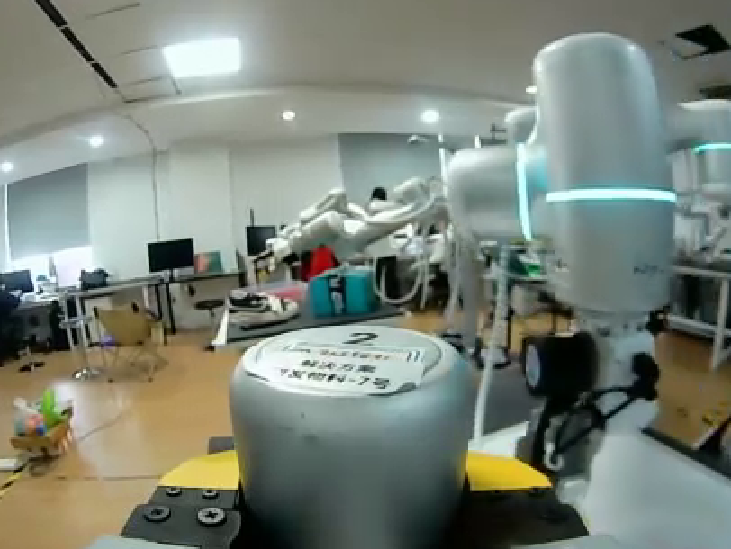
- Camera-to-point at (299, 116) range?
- 13.8 ft
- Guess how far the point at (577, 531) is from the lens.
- 0.2 ft
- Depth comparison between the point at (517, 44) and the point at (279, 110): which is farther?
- the point at (279, 110)
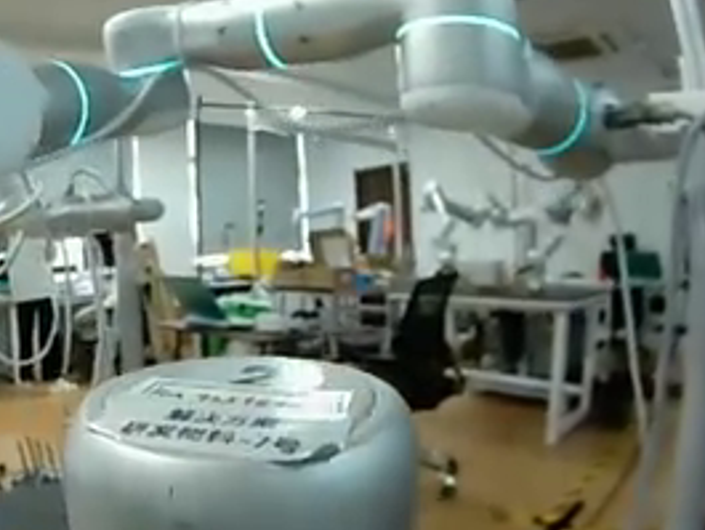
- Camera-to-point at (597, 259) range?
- 12.3 ft
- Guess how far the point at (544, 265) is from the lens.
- 10.3 ft
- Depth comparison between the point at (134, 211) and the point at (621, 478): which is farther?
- the point at (621, 478)
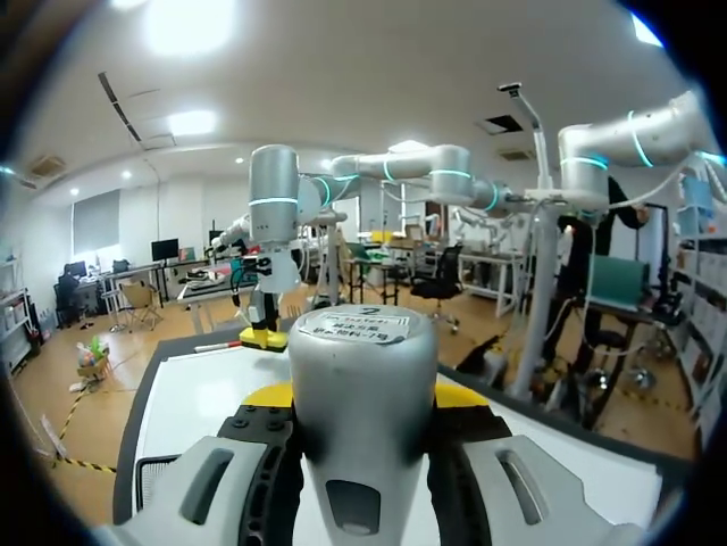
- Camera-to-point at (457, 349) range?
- 6.6 ft
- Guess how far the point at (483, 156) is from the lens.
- 12.4 ft
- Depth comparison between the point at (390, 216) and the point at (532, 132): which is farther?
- the point at (390, 216)
